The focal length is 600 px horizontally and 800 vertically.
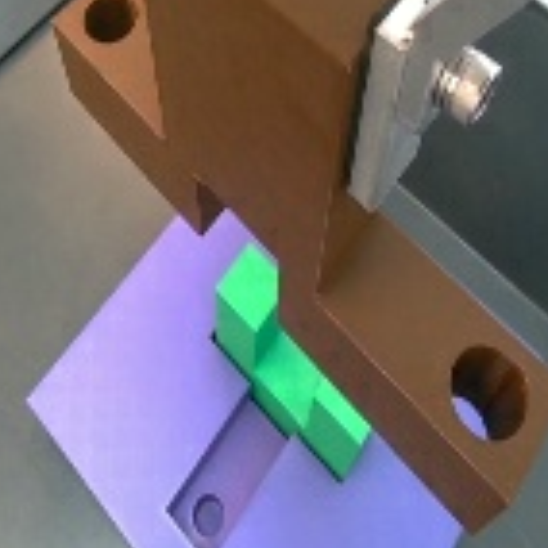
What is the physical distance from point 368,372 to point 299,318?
26mm

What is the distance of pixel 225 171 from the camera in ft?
0.540

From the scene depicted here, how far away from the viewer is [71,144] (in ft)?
1.610

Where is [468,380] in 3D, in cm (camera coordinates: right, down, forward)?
(5.8, 2.3, 18.6)

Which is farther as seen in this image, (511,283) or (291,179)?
(511,283)

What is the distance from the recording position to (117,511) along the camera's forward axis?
0.347 metres

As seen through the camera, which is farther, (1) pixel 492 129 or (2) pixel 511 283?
(2) pixel 511 283

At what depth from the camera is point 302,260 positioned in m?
0.161

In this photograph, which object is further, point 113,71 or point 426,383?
point 113,71

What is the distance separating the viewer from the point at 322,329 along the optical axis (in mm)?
177

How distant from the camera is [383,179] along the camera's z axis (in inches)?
5.10

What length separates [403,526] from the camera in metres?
0.356

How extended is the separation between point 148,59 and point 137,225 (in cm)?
28.0

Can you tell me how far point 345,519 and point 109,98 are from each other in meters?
0.235

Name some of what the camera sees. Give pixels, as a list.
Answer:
- held block (287,353)

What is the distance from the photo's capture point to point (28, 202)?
1.539ft

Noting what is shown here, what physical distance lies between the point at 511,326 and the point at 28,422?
13.88 inches

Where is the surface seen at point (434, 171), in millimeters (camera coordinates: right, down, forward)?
(125, -61, 477)
